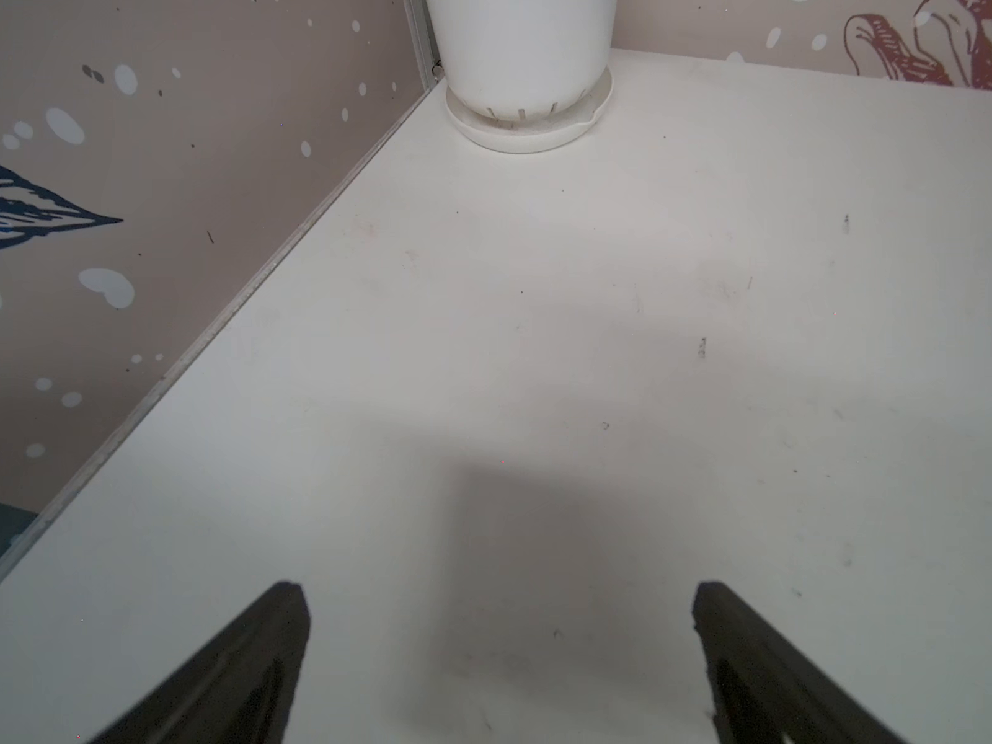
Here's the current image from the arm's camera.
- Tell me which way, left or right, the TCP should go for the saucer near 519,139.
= right
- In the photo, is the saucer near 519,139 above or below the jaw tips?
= above
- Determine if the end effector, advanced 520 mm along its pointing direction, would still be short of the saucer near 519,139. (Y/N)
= N
